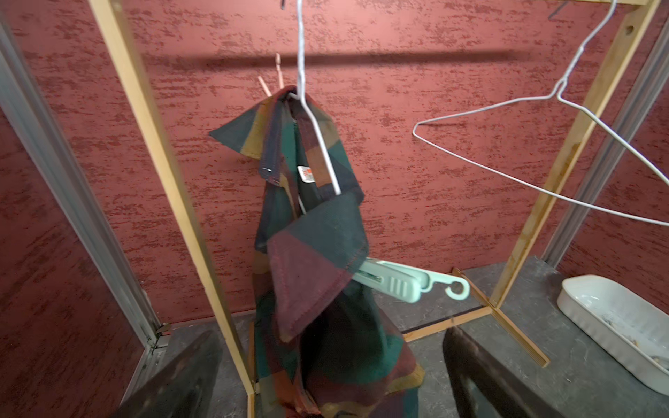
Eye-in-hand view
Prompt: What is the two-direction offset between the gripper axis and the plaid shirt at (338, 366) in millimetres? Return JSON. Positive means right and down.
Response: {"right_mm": 5, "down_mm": 103}

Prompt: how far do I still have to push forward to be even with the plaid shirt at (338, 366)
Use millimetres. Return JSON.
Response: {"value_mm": 51}

